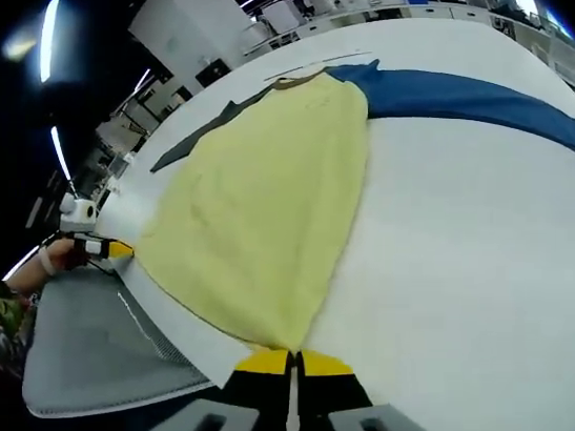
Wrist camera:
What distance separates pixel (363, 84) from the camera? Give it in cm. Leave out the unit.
24.3

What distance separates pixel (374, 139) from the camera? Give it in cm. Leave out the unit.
18.3

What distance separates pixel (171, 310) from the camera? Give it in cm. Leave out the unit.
18.6

